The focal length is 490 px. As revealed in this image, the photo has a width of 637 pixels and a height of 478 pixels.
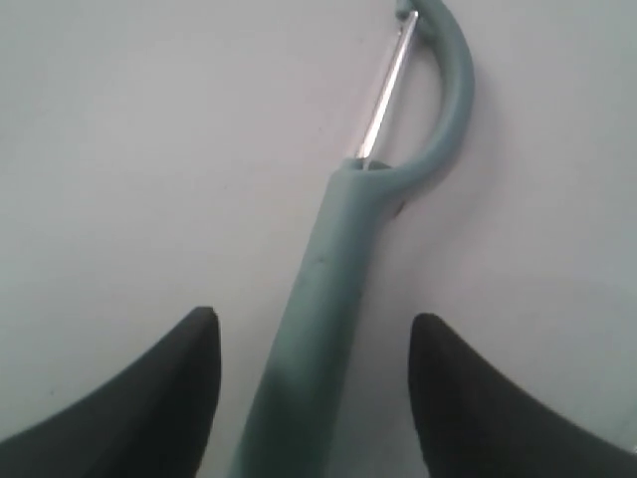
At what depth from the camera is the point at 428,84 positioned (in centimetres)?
15.6

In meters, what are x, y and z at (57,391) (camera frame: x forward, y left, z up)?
(0.134, 0.070, -0.047)

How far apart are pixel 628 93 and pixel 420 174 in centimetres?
7.8

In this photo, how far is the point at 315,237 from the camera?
14.0cm

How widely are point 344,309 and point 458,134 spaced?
6.4 centimetres

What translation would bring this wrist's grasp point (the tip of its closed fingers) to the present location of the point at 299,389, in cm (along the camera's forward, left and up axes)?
(0.3, 0.4, -1.1)

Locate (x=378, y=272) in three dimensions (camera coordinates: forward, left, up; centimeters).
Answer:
(14.7, -1.8, -1.6)

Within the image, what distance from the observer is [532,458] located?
6.6 cm

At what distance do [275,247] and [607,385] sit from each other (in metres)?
0.109

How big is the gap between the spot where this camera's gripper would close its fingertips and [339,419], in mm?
32

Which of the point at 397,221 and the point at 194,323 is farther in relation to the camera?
the point at 397,221

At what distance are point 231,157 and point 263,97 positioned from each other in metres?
0.021

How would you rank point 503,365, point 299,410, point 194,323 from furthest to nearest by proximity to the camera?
point 503,365 > point 299,410 > point 194,323

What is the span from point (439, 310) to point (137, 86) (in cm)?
11.1

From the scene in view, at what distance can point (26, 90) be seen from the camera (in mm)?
142

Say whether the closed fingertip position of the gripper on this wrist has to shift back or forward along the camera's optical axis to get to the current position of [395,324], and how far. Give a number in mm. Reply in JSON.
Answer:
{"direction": "forward", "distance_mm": 25}

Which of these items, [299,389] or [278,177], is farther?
[278,177]

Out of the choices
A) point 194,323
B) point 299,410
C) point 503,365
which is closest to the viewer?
point 194,323

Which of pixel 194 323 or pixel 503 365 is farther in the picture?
pixel 503 365

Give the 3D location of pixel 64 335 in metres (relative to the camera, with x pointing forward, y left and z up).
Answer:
(0.136, 0.069, -0.032)

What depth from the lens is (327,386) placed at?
0.425 feet

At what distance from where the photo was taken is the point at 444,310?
0.147 metres

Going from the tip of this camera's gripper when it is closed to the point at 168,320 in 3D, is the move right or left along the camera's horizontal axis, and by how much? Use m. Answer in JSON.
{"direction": "left", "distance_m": 0.041}

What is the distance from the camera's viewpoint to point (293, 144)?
0.149 metres

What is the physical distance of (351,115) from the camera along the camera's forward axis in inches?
5.97

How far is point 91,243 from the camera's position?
13.9 cm
